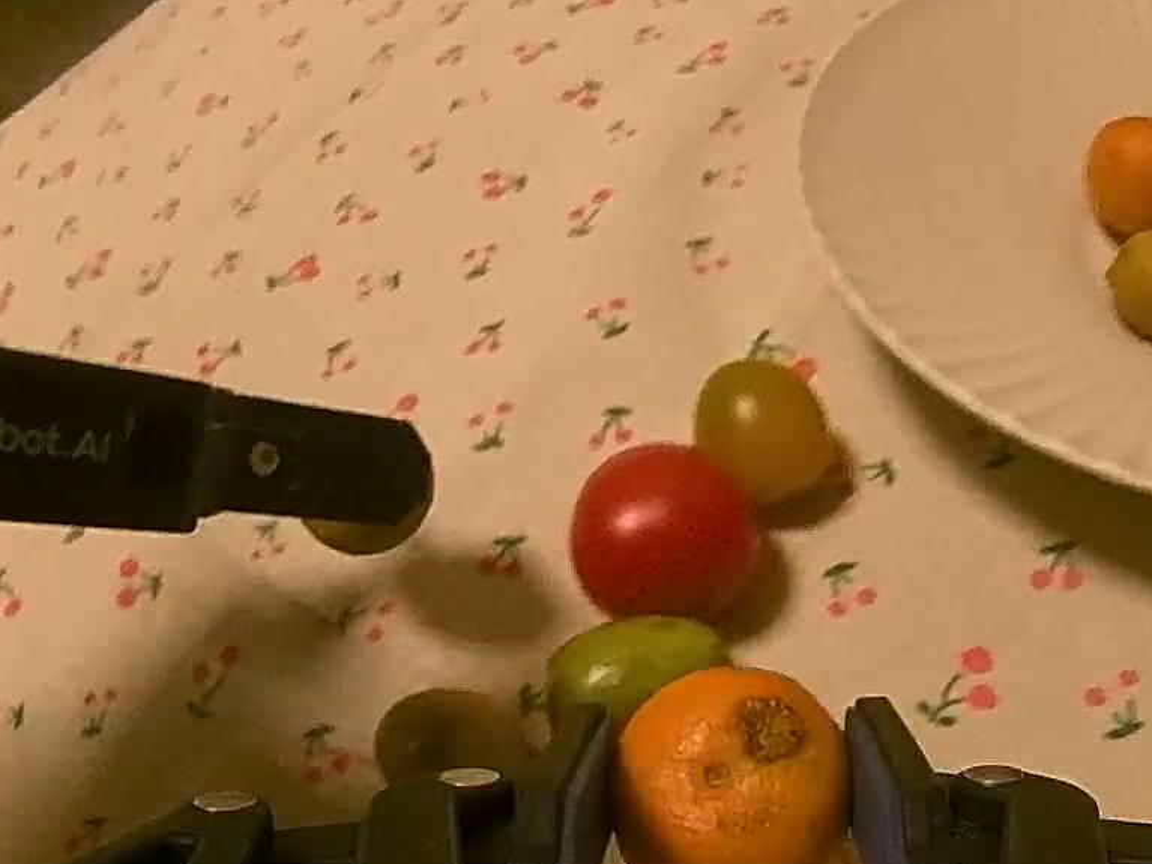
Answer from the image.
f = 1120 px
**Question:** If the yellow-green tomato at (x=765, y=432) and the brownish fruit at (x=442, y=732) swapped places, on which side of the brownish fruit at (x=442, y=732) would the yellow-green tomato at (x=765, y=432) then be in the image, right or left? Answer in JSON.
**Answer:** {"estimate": "left"}

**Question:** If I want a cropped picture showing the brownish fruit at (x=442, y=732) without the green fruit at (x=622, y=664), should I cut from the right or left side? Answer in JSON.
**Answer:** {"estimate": "right"}

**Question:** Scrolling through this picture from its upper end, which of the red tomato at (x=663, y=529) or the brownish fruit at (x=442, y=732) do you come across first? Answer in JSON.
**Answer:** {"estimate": "the red tomato"}

